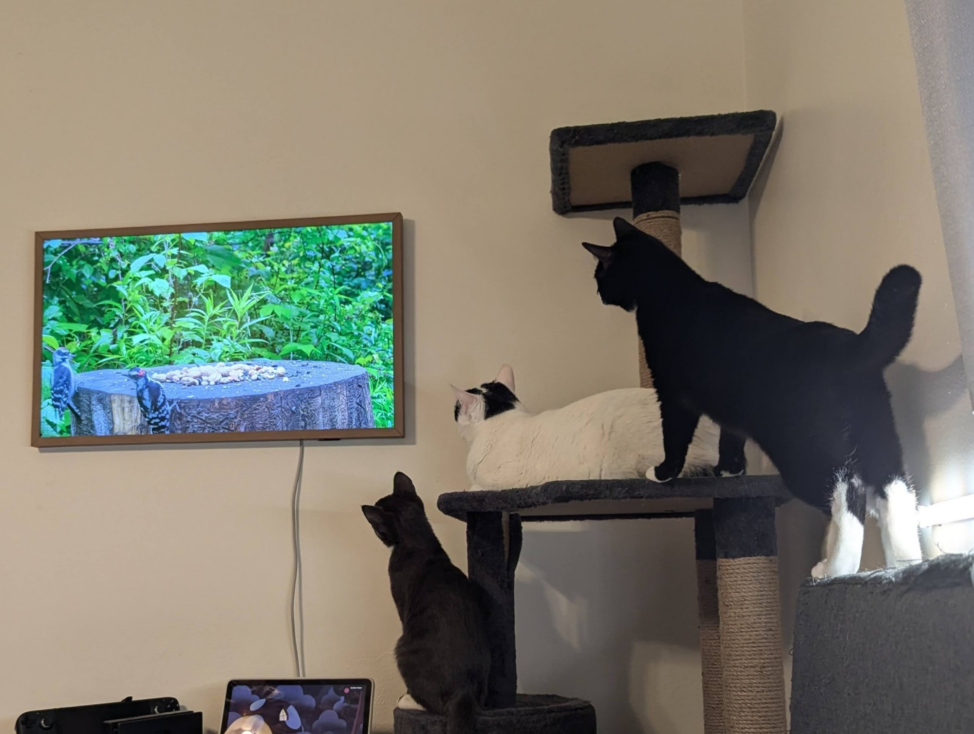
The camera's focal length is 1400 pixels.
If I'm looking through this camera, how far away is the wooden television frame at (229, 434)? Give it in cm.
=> 279 centimeters.
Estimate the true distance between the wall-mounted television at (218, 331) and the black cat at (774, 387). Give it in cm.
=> 130 centimeters.
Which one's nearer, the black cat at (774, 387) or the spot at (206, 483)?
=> The black cat at (774, 387).
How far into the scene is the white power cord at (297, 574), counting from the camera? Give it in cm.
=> 275 centimeters.
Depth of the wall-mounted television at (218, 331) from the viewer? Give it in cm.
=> 284 centimeters.
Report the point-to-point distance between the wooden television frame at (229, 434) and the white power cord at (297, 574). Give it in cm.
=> 31 centimeters.
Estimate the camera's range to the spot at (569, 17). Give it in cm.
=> 290 centimeters.
